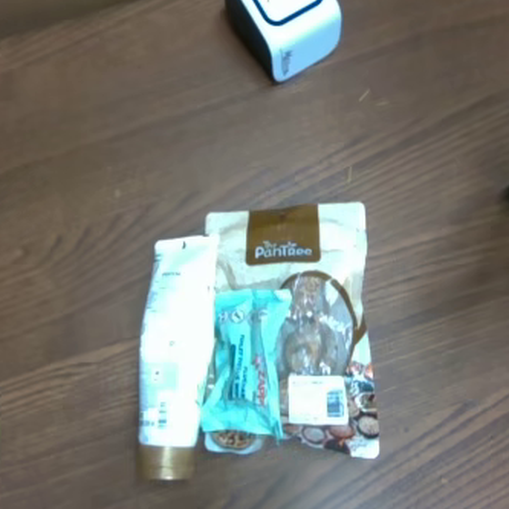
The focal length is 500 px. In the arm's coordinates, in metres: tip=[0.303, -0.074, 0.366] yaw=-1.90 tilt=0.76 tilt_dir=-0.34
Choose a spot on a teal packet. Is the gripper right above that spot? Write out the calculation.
Teal packet: pixel (240, 408)
Spot straight below the gripper: (239, 409)
Offset right in the image ≈ 0.001 m
Offset up in the image ≈ 0.000 m
Image right, in the arm's axes = (cos(yaw), sin(yaw)) = (cos(-1.90), sin(-1.90)) = (-0.323, -0.946)
Image up, in the arm's axes = (-sin(yaw), cos(yaw)) = (0.946, -0.323)
Move = offset right × image right + offset up × image up = 0.001 × (-0.323, -0.946) + 0.000 × (0.946, -0.323) = (0.000, -0.001) m
New position = tip + move = (0.303, -0.074) + (0.000, -0.001) = (0.303, -0.075) m
Distance to move = √(0.000² + (-0.001)²) = 0.001 m
Lined up (within 0.02 m)? 0.001 < 0.02, so yes
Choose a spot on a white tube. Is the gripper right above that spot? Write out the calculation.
White tube: pixel (176, 329)
Spot straight below the gripper: (239, 409)
Offset right in the image ≈ -0.057 m
Offset up in the image ≈ 0.068 m
Image right, in the arm's axes = (cos(yaw), sin(yaw)) = (cos(-1.90), sin(-1.90)) = (-0.323, -0.946)
Image up, in the arm's axes = (-sin(yaw), cos(yaw)) = (0.946, -0.323)
Move = offset right × image right + offset up × image up = -0.057 × (-0.323, -0.946) + 0.068 × (0.946, -0.323) = (0.083, 0.032) m
New position = tip + move = (0.303, -0.074) + (0.083, 0.032) = (0.386, -0.042) m
Distance to move = √(0.083² + 0.032²) = 0.089 m
Lined up (within 0.02 m)? 0.089 ≥ 0.02, so no
